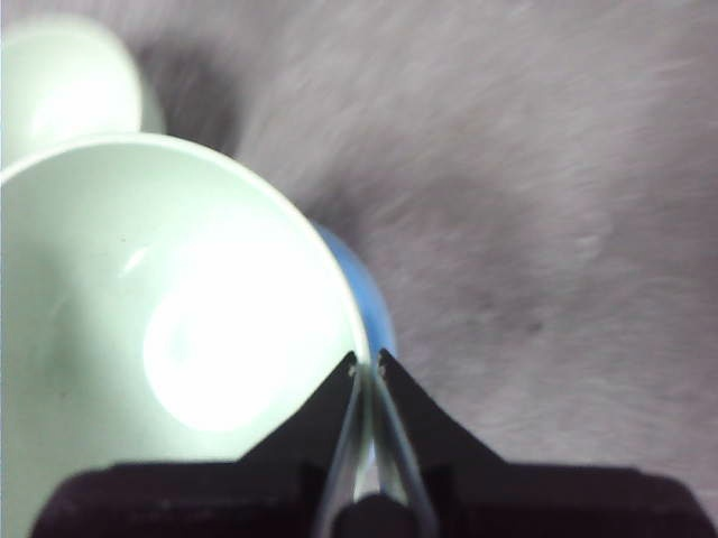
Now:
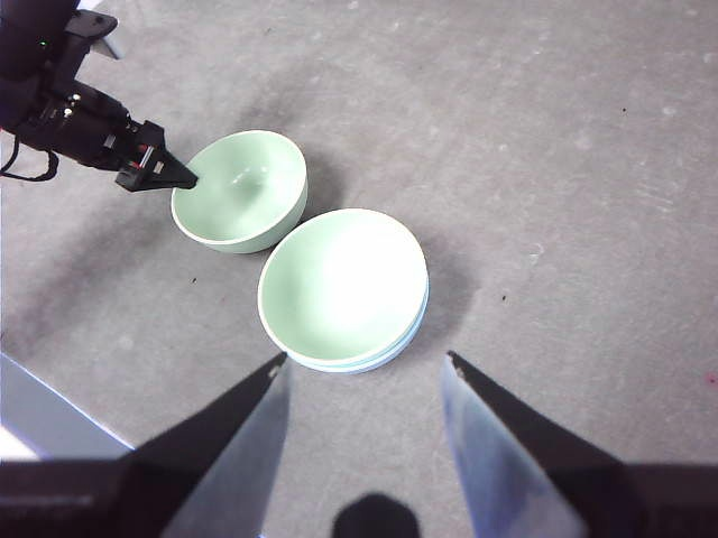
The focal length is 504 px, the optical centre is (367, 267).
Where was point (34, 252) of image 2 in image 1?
out of view
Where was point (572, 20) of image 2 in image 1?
out of view
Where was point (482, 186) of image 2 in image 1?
[488, 95]
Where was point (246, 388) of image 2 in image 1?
on the gripper
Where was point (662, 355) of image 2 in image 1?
out of view
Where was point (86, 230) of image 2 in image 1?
out of view
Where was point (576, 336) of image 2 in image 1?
[674, 407]
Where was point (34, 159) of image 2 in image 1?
out of view
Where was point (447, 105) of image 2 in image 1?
out of view
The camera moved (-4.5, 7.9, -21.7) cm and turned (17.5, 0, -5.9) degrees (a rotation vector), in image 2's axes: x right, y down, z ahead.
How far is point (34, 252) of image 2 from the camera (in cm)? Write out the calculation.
Match in image 1: out of view, so can't triangulate
Depth by eye: about 56.9 cm
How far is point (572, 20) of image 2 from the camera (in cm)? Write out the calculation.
Match in image 1: out of view, so can't triangulate
Depth by eye: about 57.7 cm
